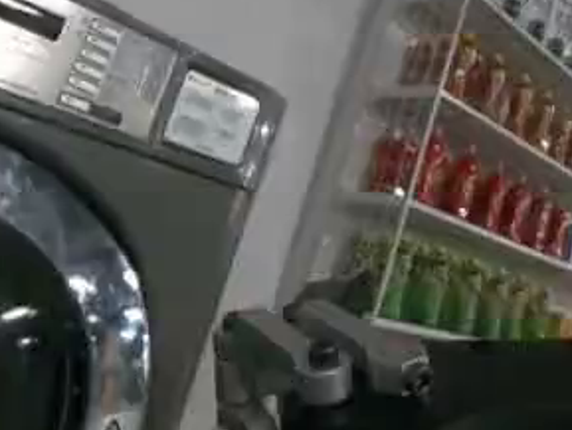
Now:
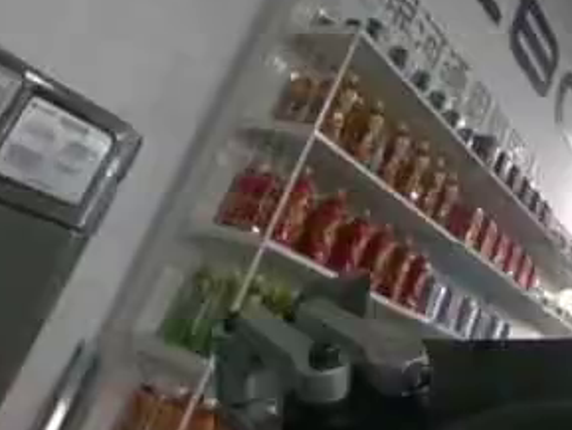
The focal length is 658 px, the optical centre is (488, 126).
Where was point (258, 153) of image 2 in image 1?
[390, 120]
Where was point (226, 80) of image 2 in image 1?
[353, 54]
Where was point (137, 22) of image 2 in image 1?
[267, 10]
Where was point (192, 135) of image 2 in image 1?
[330, 110]
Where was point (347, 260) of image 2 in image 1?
[488, 214]
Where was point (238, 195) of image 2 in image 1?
[378, 161]
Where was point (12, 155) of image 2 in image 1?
[180, 124]
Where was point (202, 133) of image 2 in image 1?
[339, 107]
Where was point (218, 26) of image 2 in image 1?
[339, 4]
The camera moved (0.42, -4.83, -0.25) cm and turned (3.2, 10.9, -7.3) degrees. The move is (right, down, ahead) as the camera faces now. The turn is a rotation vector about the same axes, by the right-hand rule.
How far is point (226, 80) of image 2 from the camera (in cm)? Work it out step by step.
Match in image 1: (353, 54)
Lens distortion: small
Corrected for the turn = (353, 54) rotated by (-3.2, -10.9, 7.3) degrees = (226, 62)
Parallax in y = 62 - 80 = -18 px
Pixels from centre = 62 - 126 = -64 px
Depth = (focal length · move down - pixels from centre · move ahead) / parallax = (658 · (-4.83) - (-64) · (-0.25)) / (-18) = (-3178.14 - 16) / (-18) = -3194.14 / (-18) = 177.5 cm
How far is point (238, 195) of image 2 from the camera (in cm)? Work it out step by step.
Match in image 1: (378, 161)
Lens distortion: small
Corrected for the turn = (378, 161) rotated by (-3.2, -10.9, 7.3) degrees = (237, 177)
Parallax in y = 177 - 195 = -18 px
Pixels from centre = 177 - 126 = 51 px
Depth = (focal length · move down - pixels from centre · move ahead) / parallax = (658 · (-4.83) - 51 · (-0.25)) / (-18) = (-3178.14 - (-12.75)) / (-18) = -3165.39 / (-18) = 175.9 cm
